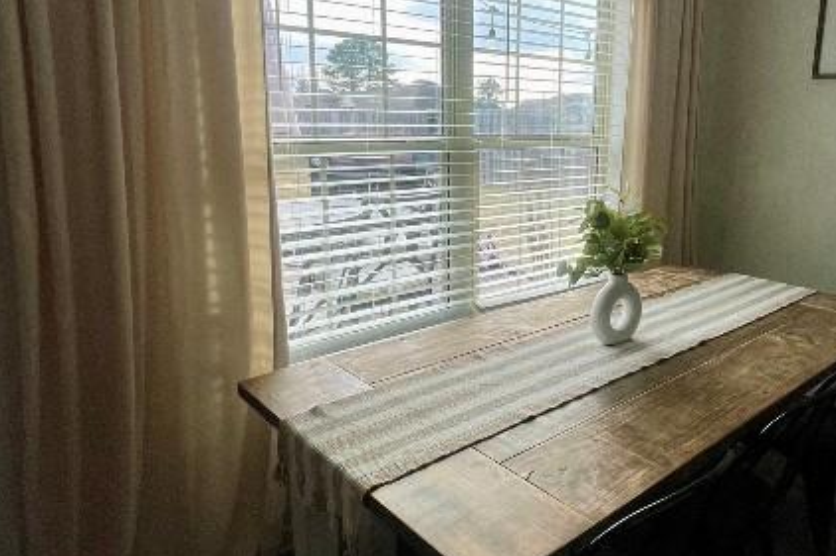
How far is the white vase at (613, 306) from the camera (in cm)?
170.0
